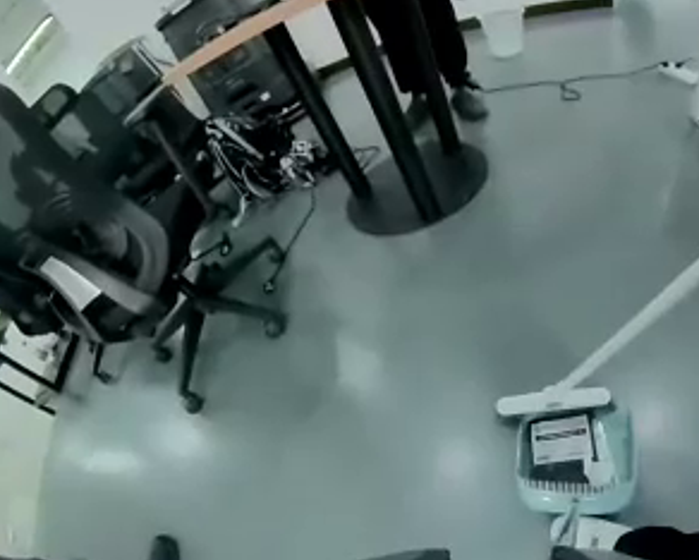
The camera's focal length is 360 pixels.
Does this frame include the round-base table? Answer yes or no.
=> Yes
Is the spot at pixel (x=465, y=51) out past 200 centimetres from the camera? Answer yes or no.
=> No
The spot at pixel (x=592, y=187): less than 300 centimetres from camera? Answer yes or no.
=> Yes
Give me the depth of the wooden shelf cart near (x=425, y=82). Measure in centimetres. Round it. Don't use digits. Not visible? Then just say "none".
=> none
how far is the spot at pixel (x=592, y=441) from the dustpan near (x=575, y=460) in real life
Measure in centimetres. Round it. Don't use digits. Not visible? Then just say "none".
=> Six centimetres
